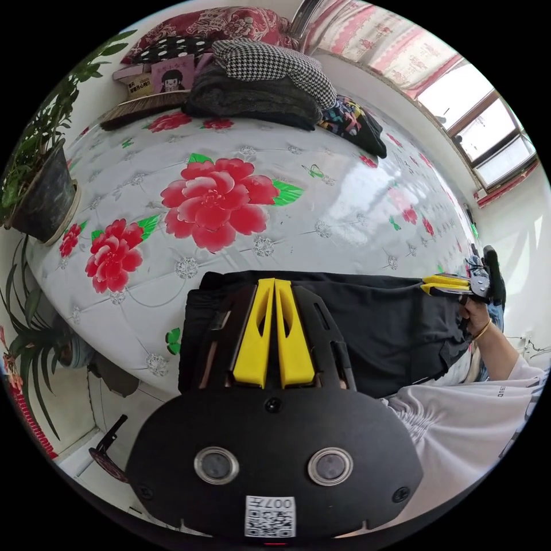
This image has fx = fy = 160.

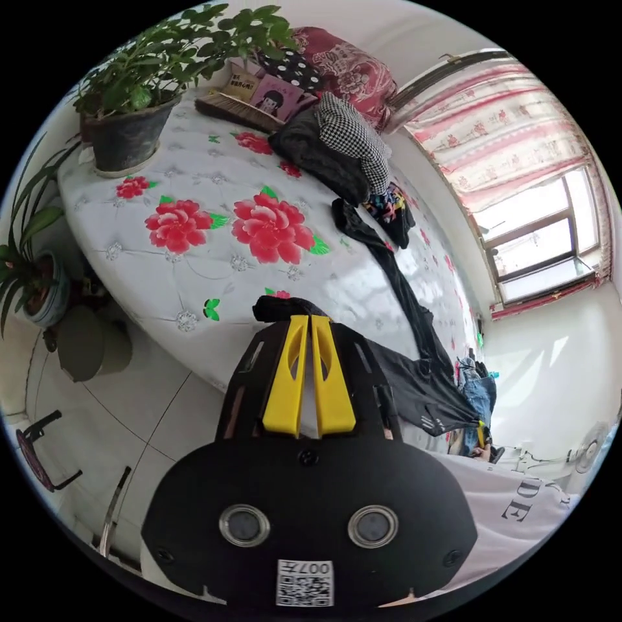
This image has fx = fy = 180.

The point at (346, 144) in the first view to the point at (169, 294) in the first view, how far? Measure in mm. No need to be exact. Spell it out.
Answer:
Six hundred eighty-eight millimetres.
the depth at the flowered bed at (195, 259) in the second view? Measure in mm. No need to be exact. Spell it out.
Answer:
Two hundred eighty-seven millimetres.
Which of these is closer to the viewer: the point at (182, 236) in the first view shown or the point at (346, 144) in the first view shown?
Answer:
The point at (182, 236) in the first view shown.
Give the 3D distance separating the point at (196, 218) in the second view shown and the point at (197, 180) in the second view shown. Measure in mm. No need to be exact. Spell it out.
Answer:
One hundred twenty-eight millimetres.
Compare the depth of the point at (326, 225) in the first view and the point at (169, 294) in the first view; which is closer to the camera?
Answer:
The point at (169, 294) in the first view.
